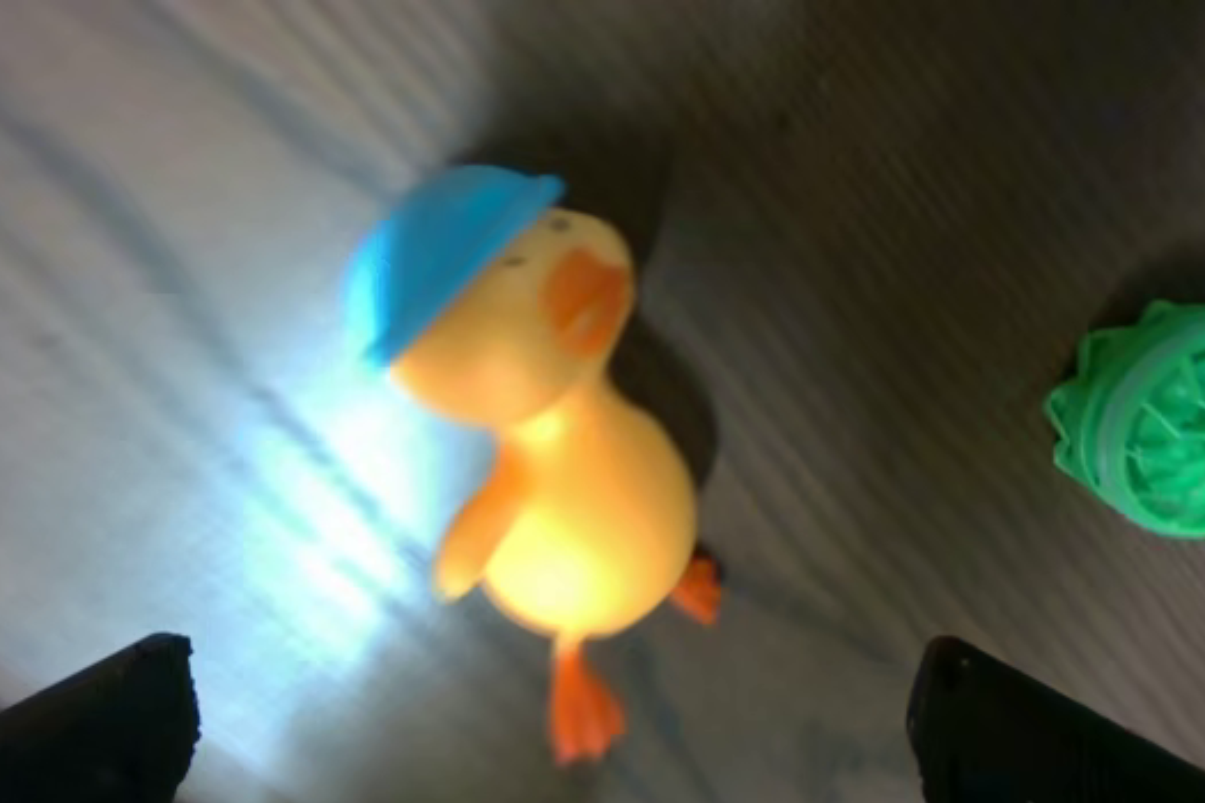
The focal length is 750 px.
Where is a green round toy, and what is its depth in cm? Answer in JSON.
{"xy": [1162, 411], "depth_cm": 15.8}
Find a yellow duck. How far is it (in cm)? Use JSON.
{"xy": [487, 274], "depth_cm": 13.0}
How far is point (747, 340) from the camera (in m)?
0.18
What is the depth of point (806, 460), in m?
0.19
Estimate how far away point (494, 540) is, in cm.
15.5
